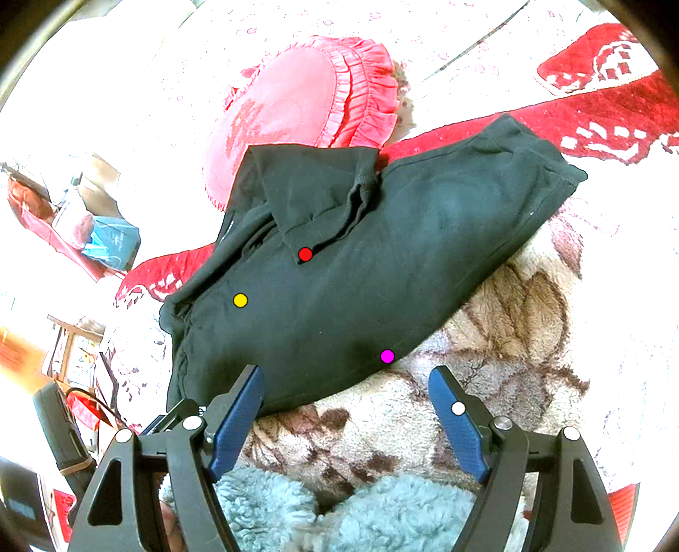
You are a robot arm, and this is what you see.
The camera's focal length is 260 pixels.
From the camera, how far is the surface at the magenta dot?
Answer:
16.8 centimetres
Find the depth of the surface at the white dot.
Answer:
8.2 centimetres
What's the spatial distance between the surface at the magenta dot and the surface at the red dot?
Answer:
13.0 centimetres
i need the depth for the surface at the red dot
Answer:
24.7 centimetres
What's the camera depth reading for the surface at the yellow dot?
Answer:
29.2 centimetres
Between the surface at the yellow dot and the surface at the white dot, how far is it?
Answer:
26.7 centimetres
